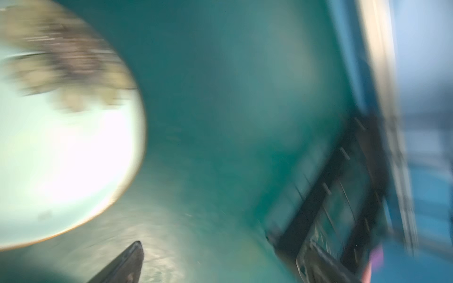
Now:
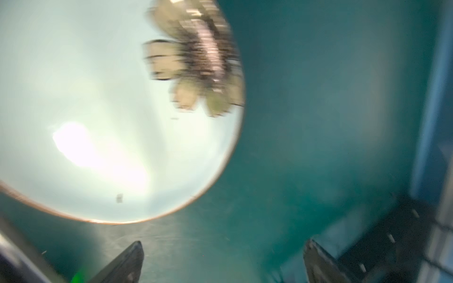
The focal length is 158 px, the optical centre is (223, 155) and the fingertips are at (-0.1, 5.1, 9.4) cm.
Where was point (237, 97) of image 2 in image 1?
[126, 82]
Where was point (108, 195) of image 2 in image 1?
[30, 217]
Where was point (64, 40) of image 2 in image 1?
out of view
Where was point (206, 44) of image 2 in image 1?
[70, 45]
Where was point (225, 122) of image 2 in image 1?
[128, 108]
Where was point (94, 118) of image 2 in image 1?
out of view
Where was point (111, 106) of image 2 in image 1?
out of view
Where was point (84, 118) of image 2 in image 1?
out of view
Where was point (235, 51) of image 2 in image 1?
[103, 41]
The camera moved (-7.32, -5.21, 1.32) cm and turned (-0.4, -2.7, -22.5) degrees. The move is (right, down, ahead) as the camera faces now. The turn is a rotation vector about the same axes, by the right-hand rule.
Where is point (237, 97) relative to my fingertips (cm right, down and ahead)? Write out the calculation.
Same point in image 1: (126, 82)
Lens distortion: small
Without the rotation = (126, 82) rotated by (0.4, 2.7, 22.5) degrees = (170, 53)
Parallax in x = 170 - 237 = -67 px
Pixels from centre = 170 - 223 = -53 px
Depth = (focal length · move right - pixels from centre · move ahead) / parallax = (158 · (-7.32) - (-53) · 1.32) / (-67) = (-1156.56 - (-69.96)) / (-67) = -1086.6 / (-67) = 16.2 cm
Right of the camera ≈ 1.5 cm
Down from the camera ≈ -5.6 cm
From the fingertips = (right, down, depth) - fingertips = (1.5, -5.6, 16.2) - (-0.1, 5.1, 9.4) = (1.6, -10.7, 6.8) cm
Between the fingers? no
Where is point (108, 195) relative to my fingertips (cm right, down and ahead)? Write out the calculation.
Same point in image 1: (30, 217)
Lens distortion: small
Without the rotation = (30, 217) rotated by (0.4, 2.7, 22.5) degrees = (40, 140)
Parallax in x = 40 - 108 = -68 px
Pixels from centre = 40 - 223 = -183 px
Depth = (focal length · move right - pixels from centre · move ahead) / parallax = (158 · (-7.32) - (-183) · 1.32) / (-68) = (-1156.56 - (-241.56)) / (-68) = -915 / (-68) = 13.5 cm
Right of the camera ≈ -9.8 cm
Down from the camera ≈ 3.1 cm
From the fingertips = (right, down, depth) - fingertips = (-9.8, 3.1, 13.5) - (-0.1, 5.1, 9.4) = (-9.7, -2.0, 4.1) cm
Between the fingers? no
